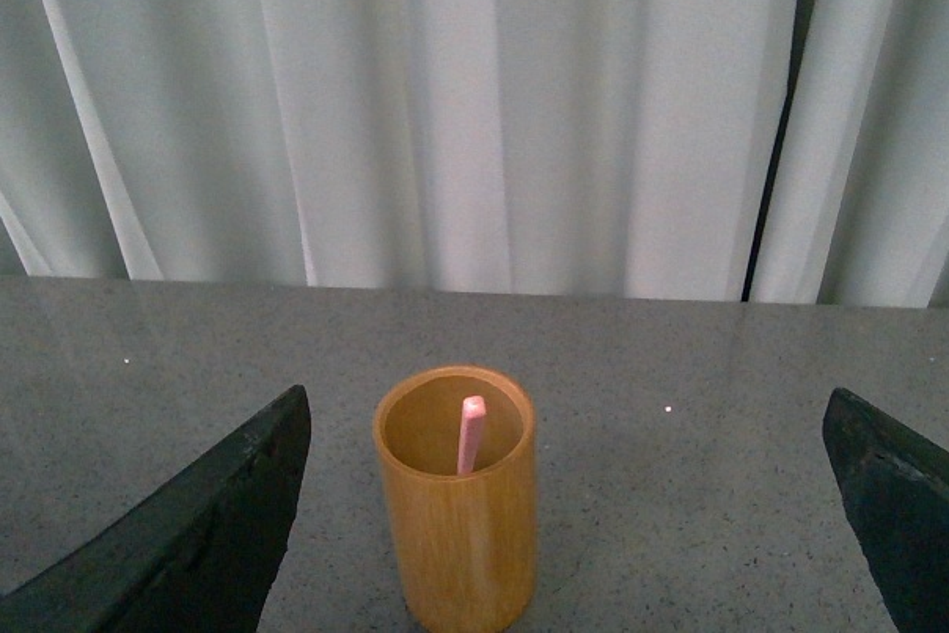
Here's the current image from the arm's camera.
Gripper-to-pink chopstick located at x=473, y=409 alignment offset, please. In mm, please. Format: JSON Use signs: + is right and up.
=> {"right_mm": -18, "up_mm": -78}
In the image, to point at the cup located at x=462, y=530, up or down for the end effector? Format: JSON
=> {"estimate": "down"}
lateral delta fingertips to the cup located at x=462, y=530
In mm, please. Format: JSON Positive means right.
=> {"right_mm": -28}
